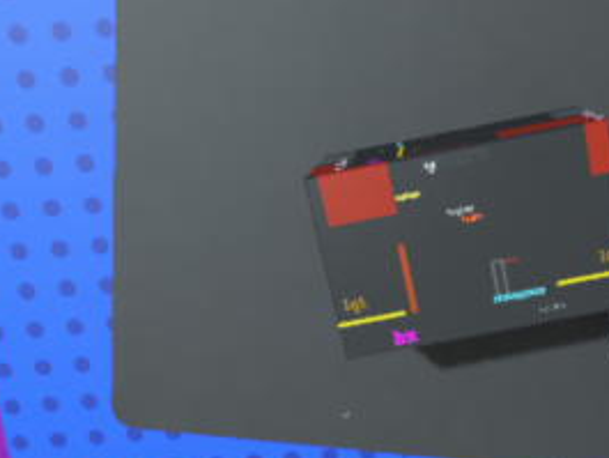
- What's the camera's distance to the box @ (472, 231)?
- 36.9 centimeters
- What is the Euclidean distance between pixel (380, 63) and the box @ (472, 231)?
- 11.1 centimeters
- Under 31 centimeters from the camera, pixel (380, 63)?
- no
